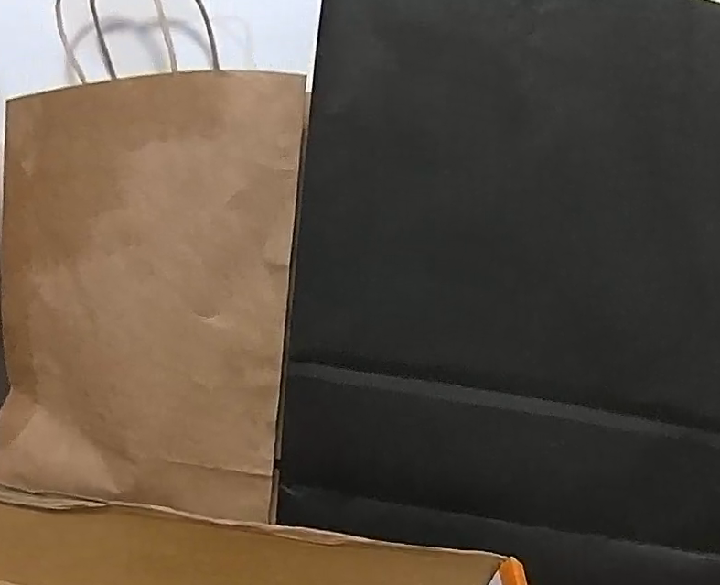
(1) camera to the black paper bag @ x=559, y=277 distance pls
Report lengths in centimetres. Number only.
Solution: 28.8
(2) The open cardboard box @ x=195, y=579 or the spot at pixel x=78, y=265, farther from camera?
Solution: spot at pixel x=78, y=265
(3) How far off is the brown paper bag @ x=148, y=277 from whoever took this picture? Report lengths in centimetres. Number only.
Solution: 35.5
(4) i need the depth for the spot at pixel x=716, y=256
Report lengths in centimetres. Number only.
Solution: 27.1
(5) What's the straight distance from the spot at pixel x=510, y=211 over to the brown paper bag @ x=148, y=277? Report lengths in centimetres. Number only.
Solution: 19.0
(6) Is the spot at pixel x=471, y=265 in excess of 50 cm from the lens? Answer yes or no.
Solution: no
